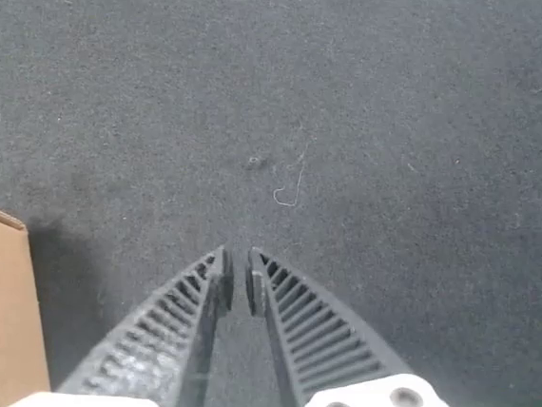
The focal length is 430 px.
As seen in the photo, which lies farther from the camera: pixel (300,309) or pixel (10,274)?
pixel (10,274)
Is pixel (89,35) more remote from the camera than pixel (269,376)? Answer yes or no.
yes
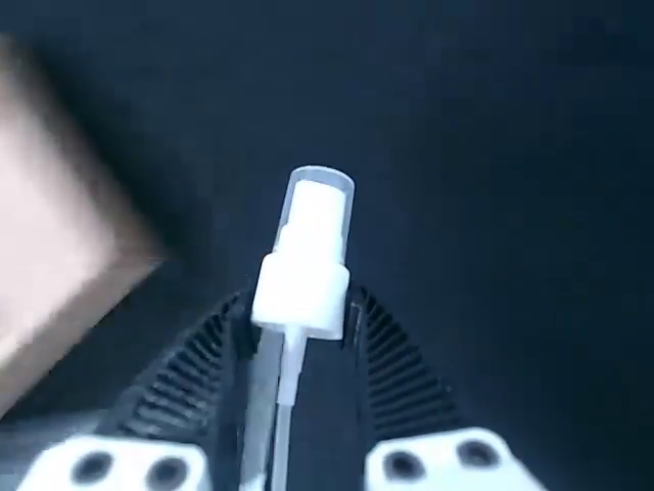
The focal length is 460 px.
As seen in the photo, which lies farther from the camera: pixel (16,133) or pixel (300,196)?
pixel (16,133)
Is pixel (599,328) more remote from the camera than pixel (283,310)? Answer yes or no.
yes
